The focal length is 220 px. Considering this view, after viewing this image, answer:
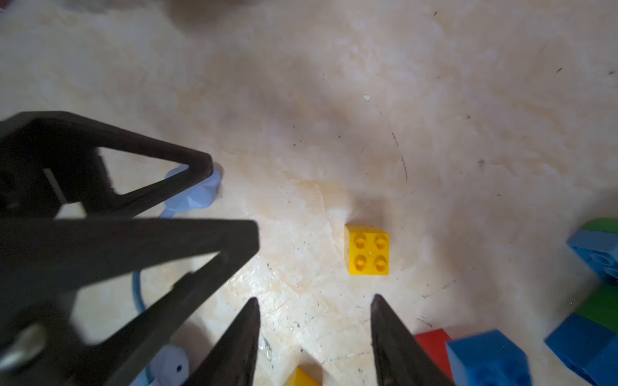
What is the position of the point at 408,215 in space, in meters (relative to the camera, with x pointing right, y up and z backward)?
(0.094, -0.023, -0.210)

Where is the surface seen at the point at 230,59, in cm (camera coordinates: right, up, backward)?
(-8.1, 12.1, -21.6)

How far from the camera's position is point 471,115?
21.0 cm

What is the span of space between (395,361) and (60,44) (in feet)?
1.220

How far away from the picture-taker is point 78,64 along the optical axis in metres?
0.219

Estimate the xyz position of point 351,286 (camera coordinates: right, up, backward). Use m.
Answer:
(0.039, -0.088, -0.210)

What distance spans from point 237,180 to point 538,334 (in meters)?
0.320

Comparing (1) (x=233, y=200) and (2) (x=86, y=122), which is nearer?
(2) (x=86, y=122)

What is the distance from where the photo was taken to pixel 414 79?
212 mm

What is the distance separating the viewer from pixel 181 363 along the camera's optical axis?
0.192m

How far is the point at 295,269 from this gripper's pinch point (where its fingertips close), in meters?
0.120

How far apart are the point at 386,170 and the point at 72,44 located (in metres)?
0.337

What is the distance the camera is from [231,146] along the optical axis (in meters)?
0.215

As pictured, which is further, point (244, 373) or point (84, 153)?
point (84, 153)

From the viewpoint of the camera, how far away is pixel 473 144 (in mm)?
210

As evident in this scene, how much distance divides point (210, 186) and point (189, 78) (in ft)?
0.348

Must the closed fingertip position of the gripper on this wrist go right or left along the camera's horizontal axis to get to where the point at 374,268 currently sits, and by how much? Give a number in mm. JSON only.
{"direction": "right", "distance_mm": 49}

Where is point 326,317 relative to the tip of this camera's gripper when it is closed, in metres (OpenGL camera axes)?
(0.014, -0.066, -0.115)

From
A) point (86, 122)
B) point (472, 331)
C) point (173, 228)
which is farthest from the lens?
point (472, 331)

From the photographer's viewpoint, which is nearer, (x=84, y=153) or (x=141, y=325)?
(x=141, y=325)

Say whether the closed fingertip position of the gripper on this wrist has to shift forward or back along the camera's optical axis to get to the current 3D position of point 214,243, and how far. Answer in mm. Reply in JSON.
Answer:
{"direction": "back", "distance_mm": 17}

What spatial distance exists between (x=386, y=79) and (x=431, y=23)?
0.068m

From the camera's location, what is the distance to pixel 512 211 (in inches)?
8.19

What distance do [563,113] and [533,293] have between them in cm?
16.5

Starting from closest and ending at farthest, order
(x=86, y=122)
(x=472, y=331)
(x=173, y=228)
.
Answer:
(x=173, y=228) → (x=86, y=122) → (x=472, y=331)

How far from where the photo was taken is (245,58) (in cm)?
21.6

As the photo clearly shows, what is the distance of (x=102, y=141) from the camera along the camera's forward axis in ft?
0.383
